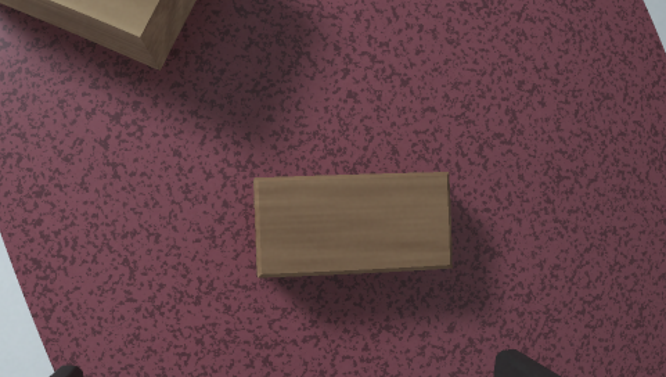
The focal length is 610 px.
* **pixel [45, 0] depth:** 162 millimetres.
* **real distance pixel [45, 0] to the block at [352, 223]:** 116 millimetres.
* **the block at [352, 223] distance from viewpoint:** 183 millimetres.
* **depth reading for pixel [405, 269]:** 185 millimetres.
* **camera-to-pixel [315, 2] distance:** 210 millimetres.
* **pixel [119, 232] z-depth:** 197 millimetres.
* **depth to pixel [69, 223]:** 194 millimetres.
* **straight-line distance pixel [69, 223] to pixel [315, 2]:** 117 millimetres.
